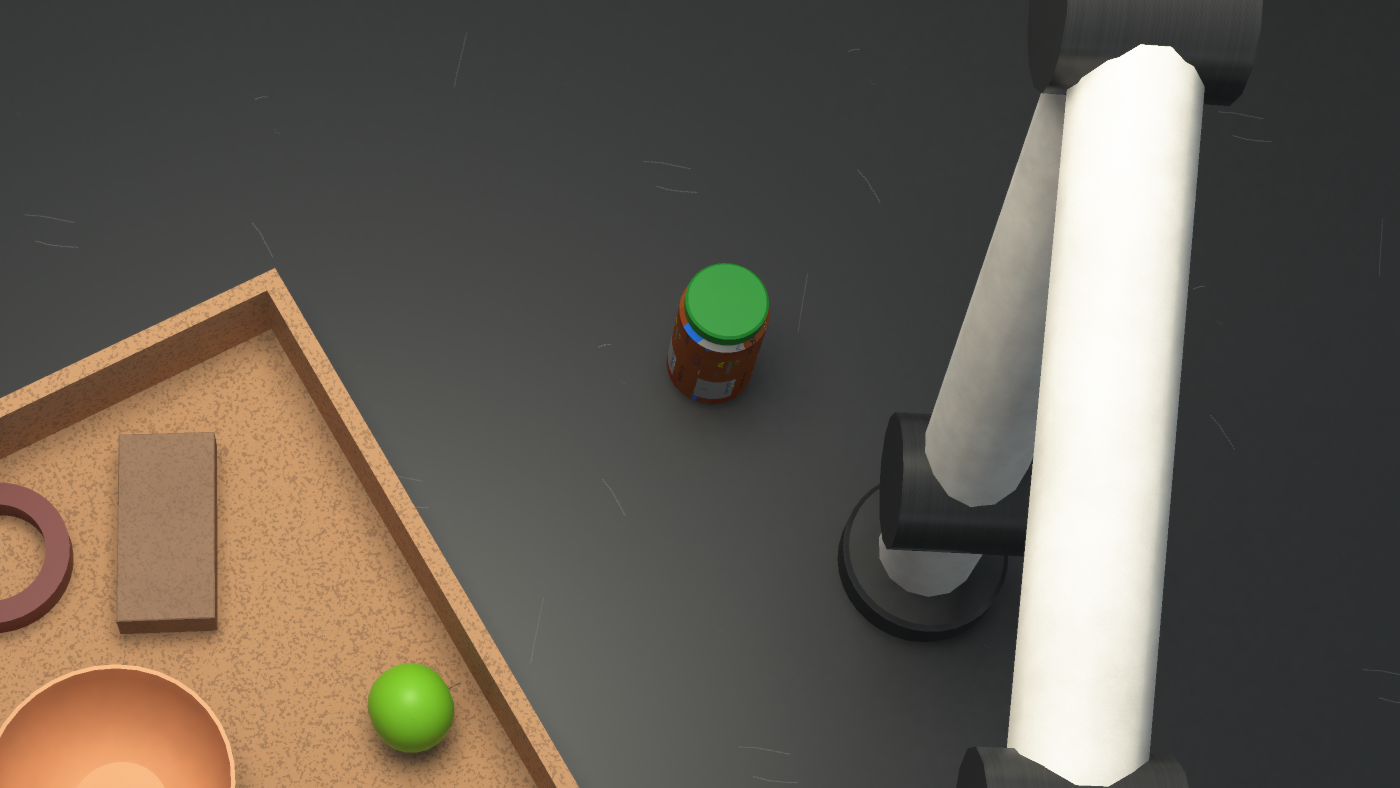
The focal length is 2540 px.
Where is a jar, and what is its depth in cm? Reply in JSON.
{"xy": [718, 333], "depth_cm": 191.4}
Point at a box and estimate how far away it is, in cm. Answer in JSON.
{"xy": [167, 533], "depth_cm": 190.4}
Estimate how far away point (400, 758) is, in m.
1.889
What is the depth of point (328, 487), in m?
1.965
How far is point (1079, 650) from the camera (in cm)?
132.2
